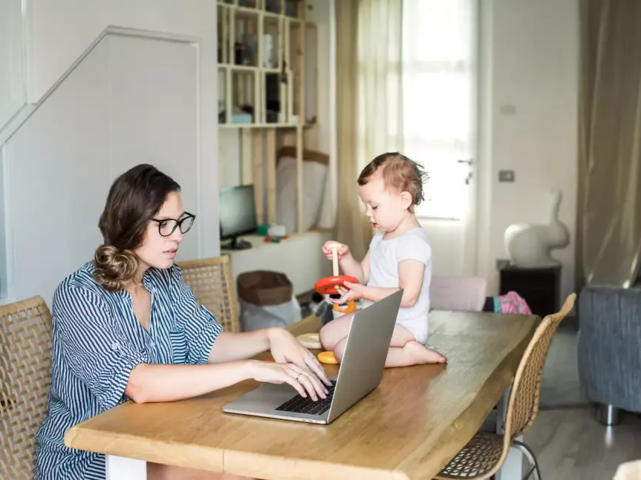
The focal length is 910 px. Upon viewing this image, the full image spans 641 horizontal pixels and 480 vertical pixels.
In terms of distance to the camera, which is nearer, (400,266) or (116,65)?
(400,266)

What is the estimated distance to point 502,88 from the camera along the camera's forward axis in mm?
6704

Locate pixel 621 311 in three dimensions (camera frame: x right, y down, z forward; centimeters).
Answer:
(128, 31, 387)

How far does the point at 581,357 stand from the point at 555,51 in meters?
3.08

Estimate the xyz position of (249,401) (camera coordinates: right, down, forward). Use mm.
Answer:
(-152, 346, 1937)

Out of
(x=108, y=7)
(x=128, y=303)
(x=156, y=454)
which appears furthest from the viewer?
(x=108, y=7)

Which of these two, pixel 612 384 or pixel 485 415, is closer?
pixel 485 415

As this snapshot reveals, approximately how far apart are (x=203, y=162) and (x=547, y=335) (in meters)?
2.08

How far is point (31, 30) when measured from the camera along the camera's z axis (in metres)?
3.00

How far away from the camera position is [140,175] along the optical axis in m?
2.13

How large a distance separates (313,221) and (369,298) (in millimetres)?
4861

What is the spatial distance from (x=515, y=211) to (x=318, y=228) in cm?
152

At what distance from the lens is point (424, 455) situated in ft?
5.48

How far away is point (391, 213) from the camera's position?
2486 mm

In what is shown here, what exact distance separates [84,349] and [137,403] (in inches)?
6.8

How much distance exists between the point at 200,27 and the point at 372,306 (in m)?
2.39

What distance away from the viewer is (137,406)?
1942 millimetres

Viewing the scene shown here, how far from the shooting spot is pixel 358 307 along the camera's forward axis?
2633 mm

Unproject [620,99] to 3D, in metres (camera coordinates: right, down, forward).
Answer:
(2.04, -0.95, 6.21)

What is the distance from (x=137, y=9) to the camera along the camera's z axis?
11.6 ft

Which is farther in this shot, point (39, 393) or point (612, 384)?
point (612, 384)

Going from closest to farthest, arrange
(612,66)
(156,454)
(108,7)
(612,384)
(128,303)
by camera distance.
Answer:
(156,454), (128,303), (108,7), (612,384), (612,66)

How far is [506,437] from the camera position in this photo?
226cm
